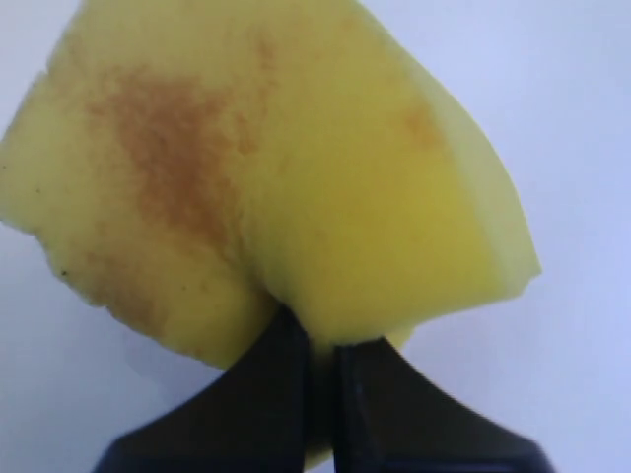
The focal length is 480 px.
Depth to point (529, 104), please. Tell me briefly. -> Point (529, 104) lies at roughly 20.8 centimeters from the camera.
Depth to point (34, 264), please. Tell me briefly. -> Point (34, 264) lies at roughly 25.1 centimeters from the camera.
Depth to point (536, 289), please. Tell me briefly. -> Point (536, 289) lies at roughly 19.2 centimeters from the camera.
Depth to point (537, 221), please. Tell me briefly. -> Point (537, 221) lies at roughly 19.7 centimeters from the camera.
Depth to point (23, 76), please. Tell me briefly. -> Point (23, 76) lies at roughly 28.0 centimeters from the camera.
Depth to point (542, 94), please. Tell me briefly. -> Point (542, 94) lies at roughly 20.8 centimeters from the camera.
